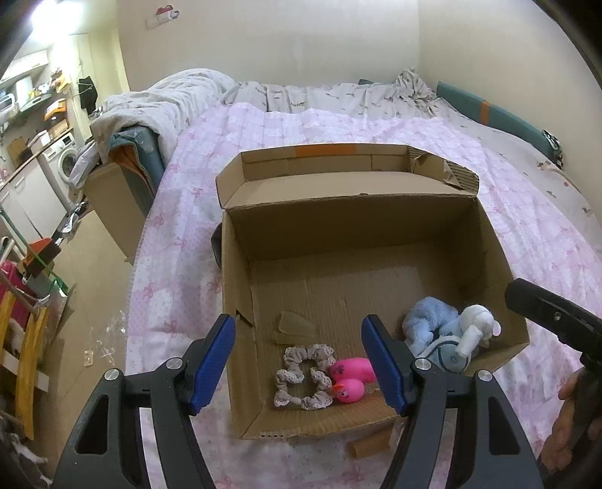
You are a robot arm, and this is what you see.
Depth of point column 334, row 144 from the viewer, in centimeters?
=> Looks like 34 centimeters.
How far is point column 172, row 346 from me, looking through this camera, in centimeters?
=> 23 centimeters from the camera.
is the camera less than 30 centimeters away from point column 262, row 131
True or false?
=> False
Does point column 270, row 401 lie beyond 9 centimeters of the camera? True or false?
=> True
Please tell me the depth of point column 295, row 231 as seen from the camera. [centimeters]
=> 23 centimeters from the camera.
